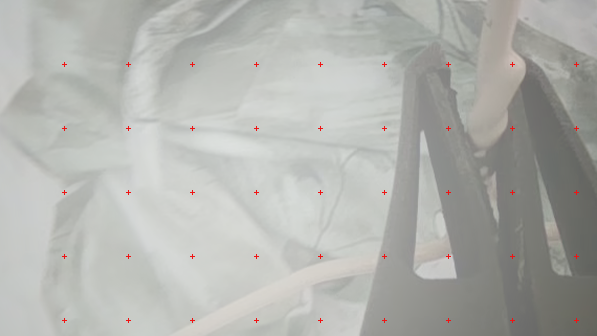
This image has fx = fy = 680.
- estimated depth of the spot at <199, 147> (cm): 28
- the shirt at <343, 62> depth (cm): 30
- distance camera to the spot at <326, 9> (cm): 28
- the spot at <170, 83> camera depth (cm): 28
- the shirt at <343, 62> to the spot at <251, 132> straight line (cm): 5
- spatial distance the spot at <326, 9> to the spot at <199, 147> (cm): 8
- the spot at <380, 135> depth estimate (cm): 31
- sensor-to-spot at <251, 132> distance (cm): 28
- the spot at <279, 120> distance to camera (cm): 29
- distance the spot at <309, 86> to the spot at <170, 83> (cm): 6
